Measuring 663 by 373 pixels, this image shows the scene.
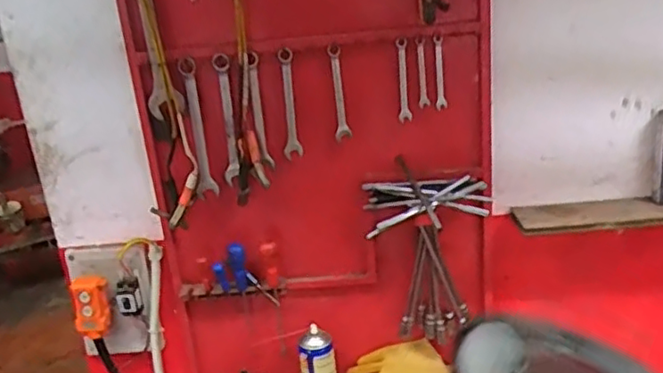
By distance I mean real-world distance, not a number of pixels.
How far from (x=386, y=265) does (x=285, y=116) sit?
328 mm

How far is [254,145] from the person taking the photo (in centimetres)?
106.9

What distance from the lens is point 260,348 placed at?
1.218 m

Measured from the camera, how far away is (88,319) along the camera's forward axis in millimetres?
1163

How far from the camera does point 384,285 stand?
1188 mm

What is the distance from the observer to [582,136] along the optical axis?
1.091m

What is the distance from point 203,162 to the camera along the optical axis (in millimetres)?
1082

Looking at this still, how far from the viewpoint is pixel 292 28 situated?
1.016m

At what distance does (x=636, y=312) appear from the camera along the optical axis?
1.211m

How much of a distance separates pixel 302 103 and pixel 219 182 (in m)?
0.200

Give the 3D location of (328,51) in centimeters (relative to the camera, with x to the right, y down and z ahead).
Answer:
(-0.5, -21.2, 101.9)

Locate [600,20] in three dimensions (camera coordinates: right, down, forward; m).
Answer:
(0.434, -0.268, 1.047)

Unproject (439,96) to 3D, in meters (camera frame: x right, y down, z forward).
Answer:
(0.175, -0.145, 1.051)

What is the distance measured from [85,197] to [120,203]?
6.6cm

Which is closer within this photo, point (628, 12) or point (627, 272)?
point (628, 12)

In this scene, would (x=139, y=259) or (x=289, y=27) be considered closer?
(x=289, y=27)

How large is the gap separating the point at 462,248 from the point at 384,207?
176mm

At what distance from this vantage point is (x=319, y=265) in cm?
116.7

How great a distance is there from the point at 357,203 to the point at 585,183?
0.398 meters

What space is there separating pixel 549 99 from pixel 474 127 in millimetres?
132
